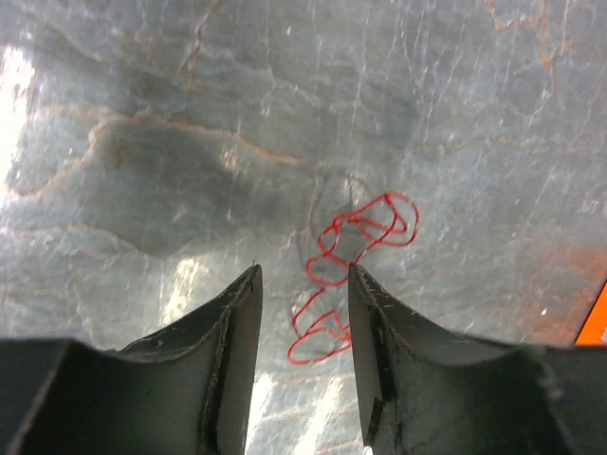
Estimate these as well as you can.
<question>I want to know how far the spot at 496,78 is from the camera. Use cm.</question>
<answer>20.3 centimeters</answer>
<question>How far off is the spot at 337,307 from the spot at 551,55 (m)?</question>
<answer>0.195 meters</answer>
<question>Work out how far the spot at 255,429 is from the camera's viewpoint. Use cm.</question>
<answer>21.2 centimeters</answer>
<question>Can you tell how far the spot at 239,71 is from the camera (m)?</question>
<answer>0.141 meters</answer>
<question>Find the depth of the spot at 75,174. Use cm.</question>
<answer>12.8 centimeters</answer>
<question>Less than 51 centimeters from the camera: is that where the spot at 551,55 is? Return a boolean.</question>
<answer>True</answer>
